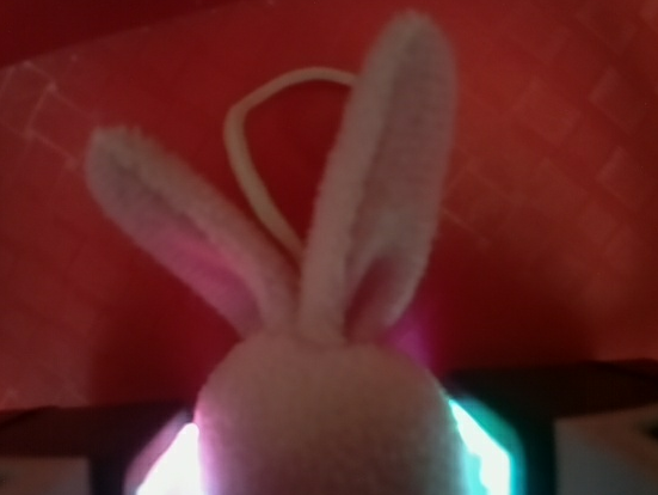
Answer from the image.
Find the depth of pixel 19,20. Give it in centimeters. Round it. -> Close to 5 cm.
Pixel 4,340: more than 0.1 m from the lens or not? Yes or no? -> No.
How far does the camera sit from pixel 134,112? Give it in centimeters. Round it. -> Its depth is about 5 cm.
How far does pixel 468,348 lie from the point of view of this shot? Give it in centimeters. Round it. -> Close to 6 cm.
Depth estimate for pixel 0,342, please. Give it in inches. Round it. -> Its depth is about 2 in.
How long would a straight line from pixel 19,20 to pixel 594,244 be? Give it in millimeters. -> Approximately 84 mm.
